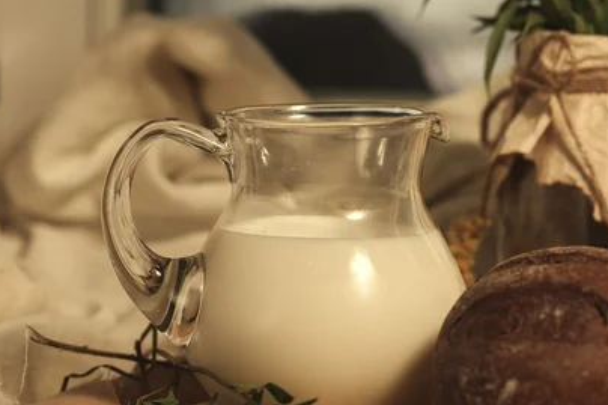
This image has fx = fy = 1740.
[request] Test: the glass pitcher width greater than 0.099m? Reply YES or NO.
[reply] YES
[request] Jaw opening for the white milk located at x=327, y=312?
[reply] About 0.10m, judging by the image.
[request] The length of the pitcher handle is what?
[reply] It measures roughly 0.10m.
